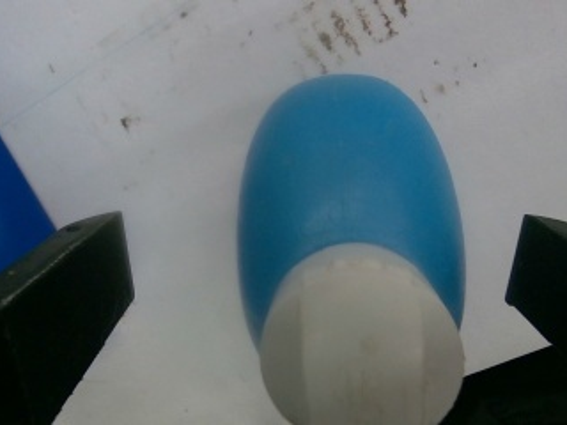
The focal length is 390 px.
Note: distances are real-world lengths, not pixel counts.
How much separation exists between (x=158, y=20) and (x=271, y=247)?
21.1cm

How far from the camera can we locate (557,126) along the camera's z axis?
22.3 centimetres

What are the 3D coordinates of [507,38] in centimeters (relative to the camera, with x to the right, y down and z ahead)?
(12.6, -9.8, 21.5)

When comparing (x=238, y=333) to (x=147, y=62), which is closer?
(x=147, y=62)

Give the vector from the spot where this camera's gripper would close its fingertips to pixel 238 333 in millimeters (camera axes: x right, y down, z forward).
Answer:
(-41, 79, 161)

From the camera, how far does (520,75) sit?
21.9cm

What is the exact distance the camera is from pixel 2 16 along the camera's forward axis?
23.9 centimetres

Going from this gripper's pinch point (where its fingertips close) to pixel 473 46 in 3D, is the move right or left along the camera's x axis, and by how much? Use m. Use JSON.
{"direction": "right", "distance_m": 0.099}

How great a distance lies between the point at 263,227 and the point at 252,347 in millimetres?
220

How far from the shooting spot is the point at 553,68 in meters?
0.216

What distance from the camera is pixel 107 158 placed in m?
0.254

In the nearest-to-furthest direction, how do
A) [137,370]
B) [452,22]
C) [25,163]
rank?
1. [452,22]
2. [25,163]
3. [137,370]

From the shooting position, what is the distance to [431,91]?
0.226 metres

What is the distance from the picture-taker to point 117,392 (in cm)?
29.7

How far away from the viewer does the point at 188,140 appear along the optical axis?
24.6 centimetres

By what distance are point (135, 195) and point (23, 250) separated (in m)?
0.074

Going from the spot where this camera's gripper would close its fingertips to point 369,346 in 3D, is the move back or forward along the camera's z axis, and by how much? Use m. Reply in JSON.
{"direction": "back", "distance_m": 0.057}

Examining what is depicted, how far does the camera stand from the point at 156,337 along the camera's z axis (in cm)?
28.2

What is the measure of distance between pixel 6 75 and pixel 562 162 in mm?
352

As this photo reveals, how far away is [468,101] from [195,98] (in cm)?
16.4

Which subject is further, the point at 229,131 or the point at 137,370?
the point at 137,370

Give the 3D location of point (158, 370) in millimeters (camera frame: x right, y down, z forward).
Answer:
(-95, 120, 289)

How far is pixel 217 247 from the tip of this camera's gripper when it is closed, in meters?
0.158

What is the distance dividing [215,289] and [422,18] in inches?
8.39

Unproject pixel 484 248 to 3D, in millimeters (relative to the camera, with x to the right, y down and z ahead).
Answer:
(127, 23, 244)

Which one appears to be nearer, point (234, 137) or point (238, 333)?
point (234, 137)

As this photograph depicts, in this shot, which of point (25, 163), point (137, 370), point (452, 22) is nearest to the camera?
point (452, 22)
